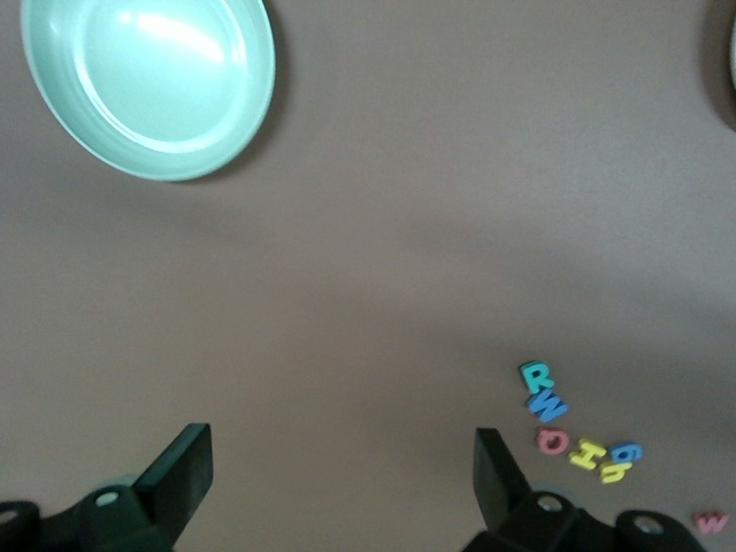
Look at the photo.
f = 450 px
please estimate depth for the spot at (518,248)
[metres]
Approximately 0.440 m
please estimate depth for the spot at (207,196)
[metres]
Approximately 0.418 m
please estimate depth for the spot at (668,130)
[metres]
Approximately 0.406 m
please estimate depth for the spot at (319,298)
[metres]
Approximately 0.452 m
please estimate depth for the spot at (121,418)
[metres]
Approximately 0.493 m
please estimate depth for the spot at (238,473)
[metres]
Approximately 0.517 m
